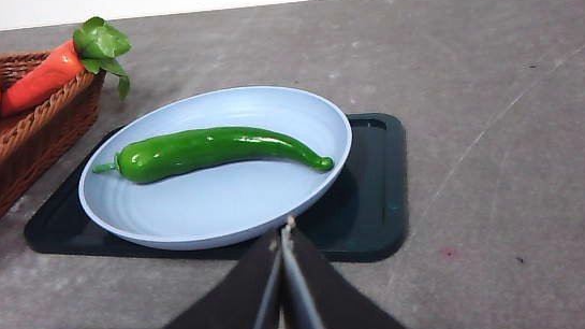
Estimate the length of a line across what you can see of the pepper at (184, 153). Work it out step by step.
Real span ≈ 14.3 cm
Edges: (115, 158), (307, 146)
Span in pixels = sqrt((307 - 115)^2 + (158 - 146)^2) = 192 px
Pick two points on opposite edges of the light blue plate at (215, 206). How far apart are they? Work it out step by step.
Real span ≈ 18.8 cm
Edges: (81, 202), (351, 135)
Span in pixels = sqrt((351 - 81)^2 + (202 - 135)^2) = 278 px
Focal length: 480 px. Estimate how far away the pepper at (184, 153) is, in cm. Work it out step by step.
Depth = focal length * real span / span in pixels = 480 * 14.3 / 192 = 35.8 cm
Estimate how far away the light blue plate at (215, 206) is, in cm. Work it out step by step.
Depth = focal length * real span / span in pixels = 480 * 18.8 / 278 = 32.5 cm
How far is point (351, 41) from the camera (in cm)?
57.3
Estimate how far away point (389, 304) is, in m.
0.258
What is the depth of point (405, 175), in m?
0.346
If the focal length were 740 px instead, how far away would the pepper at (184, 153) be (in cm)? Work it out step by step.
Depth = focal length * real span / span in pixels = 740 * 14.3 / 192 = 55.1 cm
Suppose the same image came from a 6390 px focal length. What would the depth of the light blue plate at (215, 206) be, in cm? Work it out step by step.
Depth = focal length * real span / span in pixels = 6390 * 18.8 / 278 = 432.1 cm
